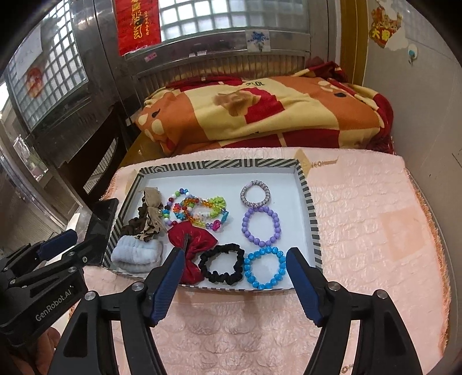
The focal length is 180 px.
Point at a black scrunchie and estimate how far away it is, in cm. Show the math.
Location: (222, 267)
Edge pixels: (199, 261), (242, 265)
Span in pixels = sqrt((242 - 199)^2 + (265 - 261)^2) = 43 px
Actual span ≈ 6.0 cm
Depth = focal length * actual span / span in pixels = 180 * 6.0 / 43 = 25.1 cm
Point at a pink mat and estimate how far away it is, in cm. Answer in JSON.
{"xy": [361, 216], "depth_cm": 26.2}
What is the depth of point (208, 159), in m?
0.347
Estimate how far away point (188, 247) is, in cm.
25.0
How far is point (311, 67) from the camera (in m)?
0.426
